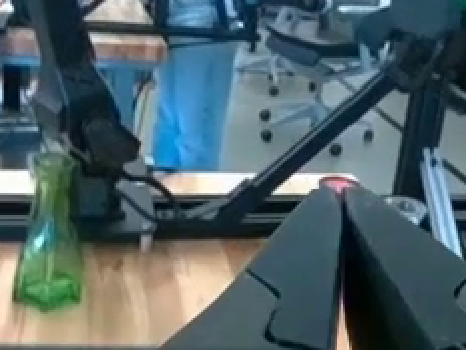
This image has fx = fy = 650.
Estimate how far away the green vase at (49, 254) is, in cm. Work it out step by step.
True size: about 13.9 cm
Edges: (49, 153), (49, 310)
Apparent size = 310 - 153 = 157 px
Distance = focal length * true size / apparent size = 650 * 13.9 / 157 = 57.5 cm
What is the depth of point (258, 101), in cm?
406.5
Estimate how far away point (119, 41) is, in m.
1.657
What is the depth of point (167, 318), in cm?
56.7
